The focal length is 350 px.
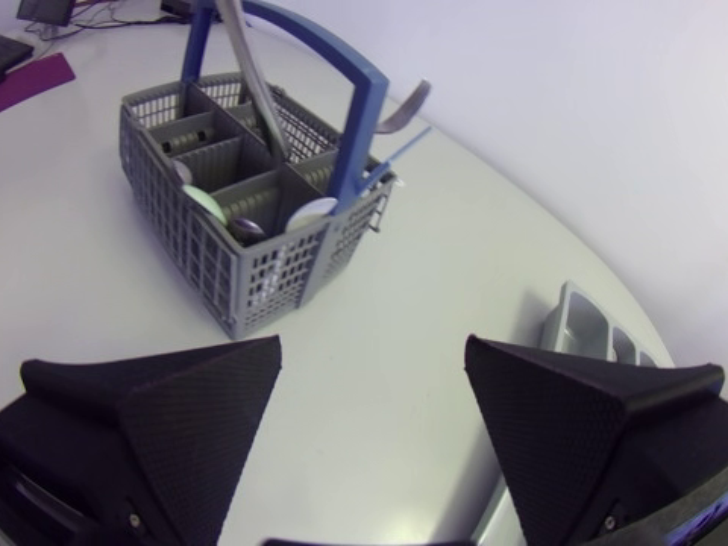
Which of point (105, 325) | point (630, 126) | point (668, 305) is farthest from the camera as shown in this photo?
point (668, 305)

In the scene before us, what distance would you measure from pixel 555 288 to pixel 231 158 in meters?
0.458

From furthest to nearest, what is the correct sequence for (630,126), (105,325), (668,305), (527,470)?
1. (668,305)
2. (630,126)
3. (105,325)
4. (527,470)

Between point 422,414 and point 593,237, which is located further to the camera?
point 593,237

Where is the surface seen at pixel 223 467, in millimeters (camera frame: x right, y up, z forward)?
(-34, -47, 69)

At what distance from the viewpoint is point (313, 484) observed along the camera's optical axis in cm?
21.4

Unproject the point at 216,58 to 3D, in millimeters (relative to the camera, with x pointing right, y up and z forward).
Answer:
(-322, 452, 584)

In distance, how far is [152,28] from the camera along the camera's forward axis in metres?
0.634

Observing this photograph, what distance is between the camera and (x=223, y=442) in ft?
0.229

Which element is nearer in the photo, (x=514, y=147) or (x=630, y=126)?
(x=630, y=126)

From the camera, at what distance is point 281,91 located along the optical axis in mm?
301

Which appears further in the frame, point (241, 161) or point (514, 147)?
point (514, 147)

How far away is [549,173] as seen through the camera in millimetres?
593

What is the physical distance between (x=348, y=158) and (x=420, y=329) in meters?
0.203

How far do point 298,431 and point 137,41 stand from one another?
2.957ft

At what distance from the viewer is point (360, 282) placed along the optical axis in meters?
0.346

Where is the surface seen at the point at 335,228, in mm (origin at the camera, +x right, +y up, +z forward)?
(-19, 30, 231)

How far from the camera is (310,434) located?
0.237 meters

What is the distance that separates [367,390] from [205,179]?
217mm

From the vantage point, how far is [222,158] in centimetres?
24.7

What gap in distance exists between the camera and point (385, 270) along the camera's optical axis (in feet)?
1.205

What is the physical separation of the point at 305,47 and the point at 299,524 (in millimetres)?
953

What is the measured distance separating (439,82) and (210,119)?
536 millimetres
